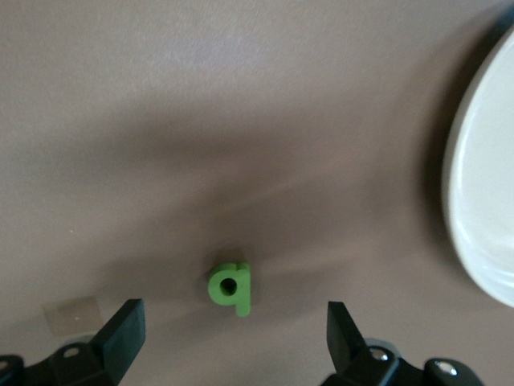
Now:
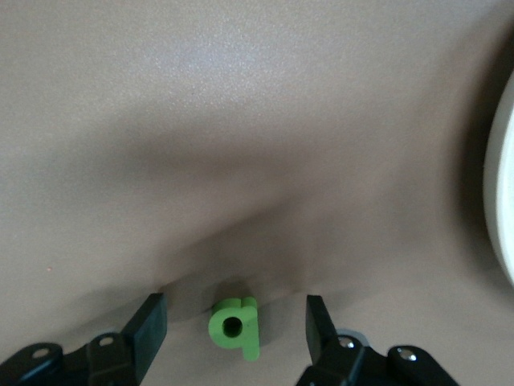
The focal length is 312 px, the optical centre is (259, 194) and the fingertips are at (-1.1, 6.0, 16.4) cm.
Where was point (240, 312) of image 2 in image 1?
[236, 274]
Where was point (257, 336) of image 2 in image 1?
[249, 296]
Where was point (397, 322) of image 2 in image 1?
[367, 290]
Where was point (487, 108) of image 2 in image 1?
[448, 113]
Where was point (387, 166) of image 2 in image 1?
[365, 156]
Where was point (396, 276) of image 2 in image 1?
[368, 250]
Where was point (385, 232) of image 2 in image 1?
[360, 212]
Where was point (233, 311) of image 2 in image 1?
[230, 274]
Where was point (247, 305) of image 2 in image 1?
[242, 269]
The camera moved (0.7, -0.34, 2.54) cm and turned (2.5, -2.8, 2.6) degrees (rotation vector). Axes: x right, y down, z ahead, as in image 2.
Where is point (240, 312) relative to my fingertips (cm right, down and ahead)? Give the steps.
Match in image 1: (236, 274)
Lens distortion: small
Without the rotation = (236, 274) rotated by (-2.5, 2.8, -2.6) degrees = (255, 289)
Parallax in y = 289 - 312 = -23 px
Pixels from centre = 289 - 194 = 95 px
Depth = (focal length × move down - pixels from centre × move ahead) / parallax = (312 × (-0.34) - 95 × 2.54) / (-23) = (-106.08 - 241.3) / (-23) = -347.38 / (-23) = 15.1 cm
Right of the camera = (x - centre x) × depth / focal length = (240 - 259) × 15.1 / 312 = -0.9 cm
Down from the camera = (y - centre y) × depth / focal length = (312 - 194) × 15.1 / 312 = 5.7 cm
From the fingertips = (right, down, depth) - fingertips = (-0.9, 5.7, 15.1) - (-1.1, 6.0, 16.4) = (0.2, -0.3, -1.3) cm
Would closing now pinch that exact spot? yes
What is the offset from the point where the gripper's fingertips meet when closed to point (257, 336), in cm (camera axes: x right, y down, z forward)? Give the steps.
Match in image 1: (249, 296)
Lens distortion: small
Without the rotation = (249, 296) rotated by (-2.5, 2.8, -2.6) degrees = (269, 311)
Parallax in y = 311 - 336 = -25 px
Pixels from centre = 311 - 194 = 117 px
Depth = (focal length × move down - pixels from centre × move ahead) / parallax = (312 × (-0.34) - 117 × 2.54) / (-25) = (-106.08 - 297.18) / (-25) = -403.26 / (-25) = 16.1 cm
Right of the camera = (x - centre x) × depth / focal length = (257 - 259) × 16.1 / 312 = -0.1 cm
Down from the camera = (y - centre y) × depth / focal length = (336 - 194) × 16.1 / 312 = 7.3 cm
From the fingertips = (right, down, depth) - fingertips = (-0.1, 7.3, 16.1) - (-1.1, 6.0, 16.4) = (1.0, 1.3, -0.3) cm
Would closing now pinch that exact spot? maybe
